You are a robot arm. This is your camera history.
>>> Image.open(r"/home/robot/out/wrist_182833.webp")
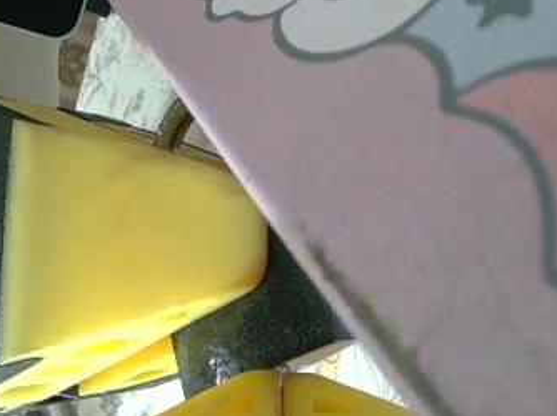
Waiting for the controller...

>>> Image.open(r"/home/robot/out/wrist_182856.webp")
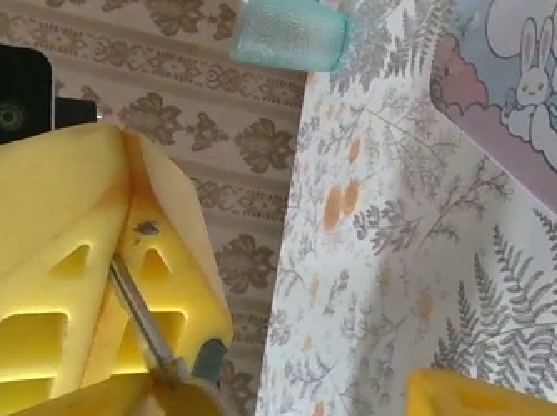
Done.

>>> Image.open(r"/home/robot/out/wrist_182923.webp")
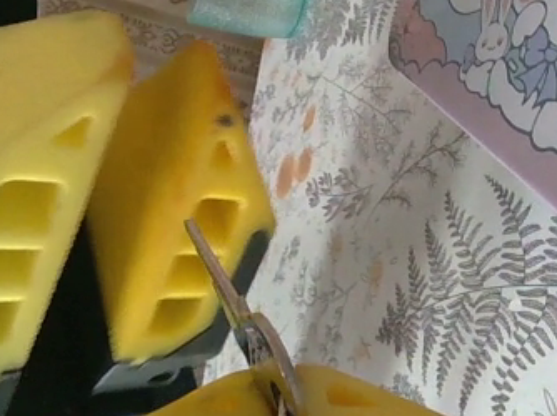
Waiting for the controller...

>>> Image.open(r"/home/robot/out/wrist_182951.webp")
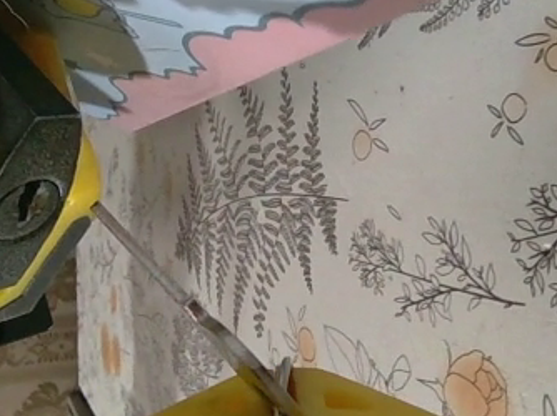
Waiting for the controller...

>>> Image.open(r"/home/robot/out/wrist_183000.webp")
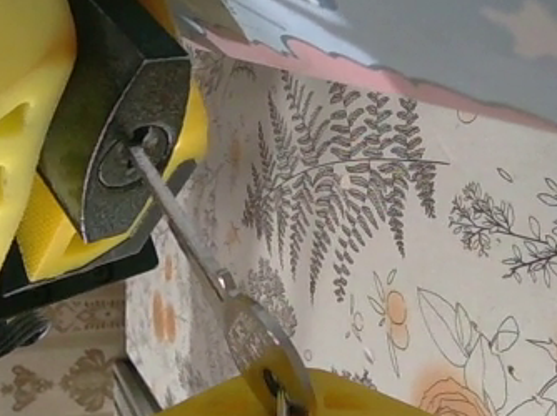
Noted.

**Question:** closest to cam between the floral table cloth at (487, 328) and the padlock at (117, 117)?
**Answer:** The padlock is closest.

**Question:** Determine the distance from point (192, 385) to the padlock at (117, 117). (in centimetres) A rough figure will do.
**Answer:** About 36 cm apart.

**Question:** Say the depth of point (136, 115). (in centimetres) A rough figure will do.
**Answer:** That's 8 cm.

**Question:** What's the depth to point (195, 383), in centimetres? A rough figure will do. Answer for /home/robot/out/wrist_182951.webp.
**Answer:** That's 30 cm.

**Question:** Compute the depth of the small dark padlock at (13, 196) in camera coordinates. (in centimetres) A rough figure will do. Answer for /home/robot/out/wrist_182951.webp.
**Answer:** Depth: 9 cm.

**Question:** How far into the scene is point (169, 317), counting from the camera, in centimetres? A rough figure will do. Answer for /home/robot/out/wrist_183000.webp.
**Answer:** Point (169, 317) sits about 48 cm away.

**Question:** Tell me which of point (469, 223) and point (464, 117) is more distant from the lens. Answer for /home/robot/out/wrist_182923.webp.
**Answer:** Point (469, 223), it's more distant.

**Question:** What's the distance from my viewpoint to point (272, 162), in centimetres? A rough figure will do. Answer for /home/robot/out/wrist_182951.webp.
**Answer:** Maybe 22 cm.

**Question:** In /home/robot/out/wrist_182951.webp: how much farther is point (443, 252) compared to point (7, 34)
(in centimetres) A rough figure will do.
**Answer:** Close to 5 cm.

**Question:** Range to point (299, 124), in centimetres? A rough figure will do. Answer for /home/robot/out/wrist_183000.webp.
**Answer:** It's about 26 cm away.

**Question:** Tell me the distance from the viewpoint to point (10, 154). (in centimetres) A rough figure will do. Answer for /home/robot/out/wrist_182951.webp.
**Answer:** Roughly 8 cm.

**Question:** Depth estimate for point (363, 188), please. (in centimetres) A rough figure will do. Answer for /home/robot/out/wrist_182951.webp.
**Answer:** The camera is 17 cm from point (363, 188).

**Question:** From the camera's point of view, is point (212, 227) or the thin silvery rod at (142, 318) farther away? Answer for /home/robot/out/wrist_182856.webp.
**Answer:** Point (212, 227) sits farther back.

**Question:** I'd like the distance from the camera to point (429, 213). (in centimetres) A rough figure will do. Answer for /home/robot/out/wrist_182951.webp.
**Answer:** Depth: 14 cm.

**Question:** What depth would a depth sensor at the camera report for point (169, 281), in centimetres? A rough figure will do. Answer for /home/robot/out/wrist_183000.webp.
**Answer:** That's 47 cm.

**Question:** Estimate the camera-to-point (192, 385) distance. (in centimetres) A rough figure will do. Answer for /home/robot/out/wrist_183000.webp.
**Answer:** Roughly 42 cm from the viewpoint.

